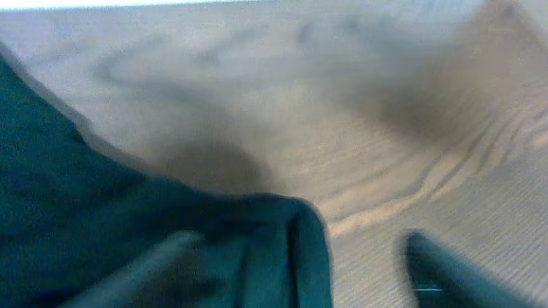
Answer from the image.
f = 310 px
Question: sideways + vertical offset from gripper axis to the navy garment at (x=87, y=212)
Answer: 174 mm to the left / 91 mm down

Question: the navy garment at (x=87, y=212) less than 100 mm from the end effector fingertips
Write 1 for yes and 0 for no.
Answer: 0

